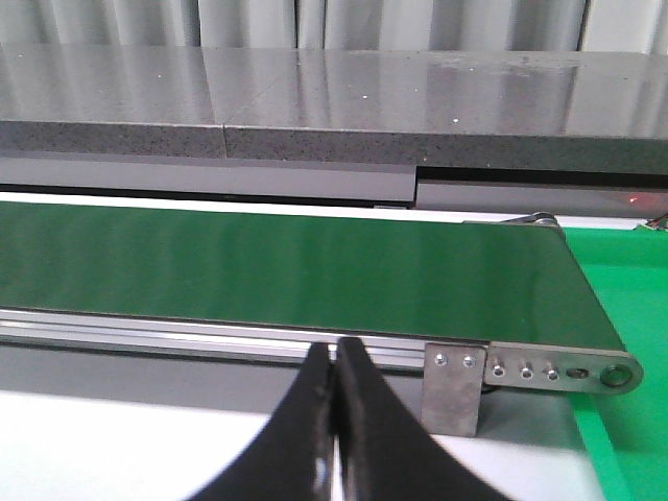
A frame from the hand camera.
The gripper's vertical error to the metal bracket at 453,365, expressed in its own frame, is 0.101 meters down.
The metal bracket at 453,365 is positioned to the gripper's right.
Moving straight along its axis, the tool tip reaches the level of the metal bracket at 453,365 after 0.154 meters.
